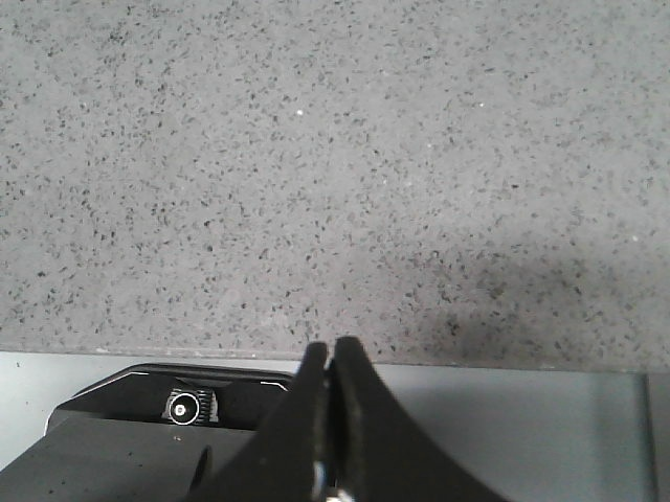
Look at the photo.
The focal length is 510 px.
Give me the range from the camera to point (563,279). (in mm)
210 mm.
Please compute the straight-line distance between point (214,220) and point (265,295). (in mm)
40 mm.
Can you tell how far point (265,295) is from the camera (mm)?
213 mm.
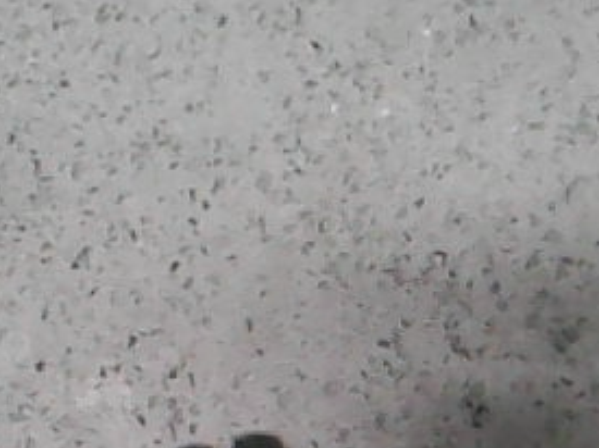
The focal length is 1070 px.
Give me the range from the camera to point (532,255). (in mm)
217 mm.
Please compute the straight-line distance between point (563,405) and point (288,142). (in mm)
75 mm.
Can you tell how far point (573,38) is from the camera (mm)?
228 mm.
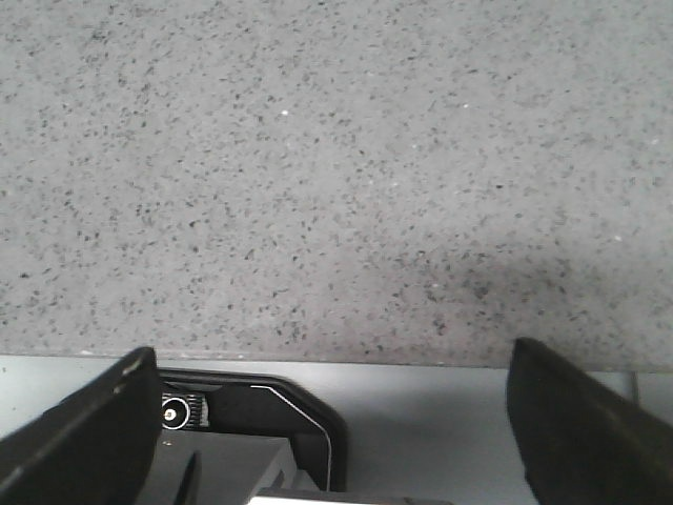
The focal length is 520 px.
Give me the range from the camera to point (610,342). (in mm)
206 mm.
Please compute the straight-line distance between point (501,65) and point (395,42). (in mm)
49 mm.
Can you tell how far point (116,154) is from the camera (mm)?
229 mm.
